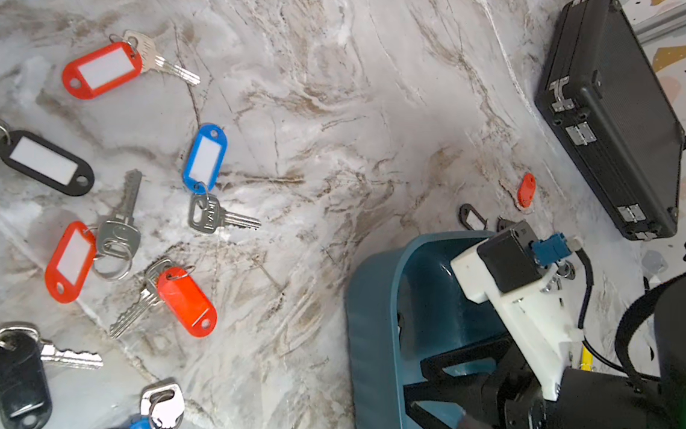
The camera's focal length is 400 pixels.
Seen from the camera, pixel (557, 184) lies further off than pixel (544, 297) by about 32 cm.
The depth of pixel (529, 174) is 53 cm.
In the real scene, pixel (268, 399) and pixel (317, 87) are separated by 23 cm, point to point.
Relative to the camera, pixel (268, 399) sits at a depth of 28 cm.
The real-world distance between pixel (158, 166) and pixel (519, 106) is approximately 46 cm.
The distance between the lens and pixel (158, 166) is 25 cm.
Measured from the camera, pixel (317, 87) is 34 cm away.
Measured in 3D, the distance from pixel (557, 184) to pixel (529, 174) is 7 cm.
